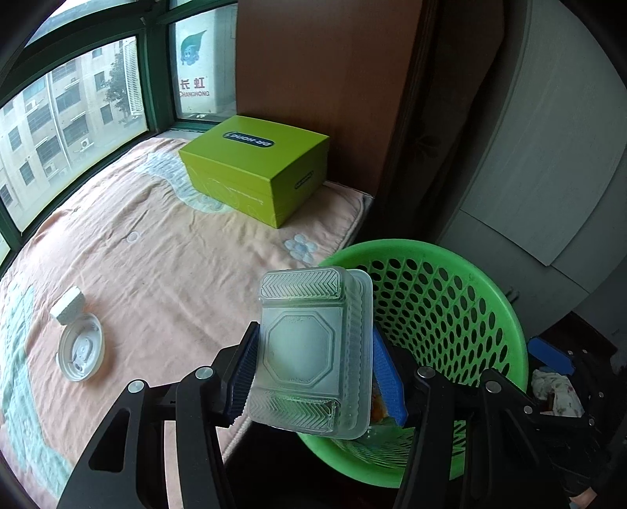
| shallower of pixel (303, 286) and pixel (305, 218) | pixel (303, 286) |
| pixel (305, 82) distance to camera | 30.0 centimeters |
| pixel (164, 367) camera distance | 20.5 centimeters |
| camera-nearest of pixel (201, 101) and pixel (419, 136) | pixel (419, 136) |
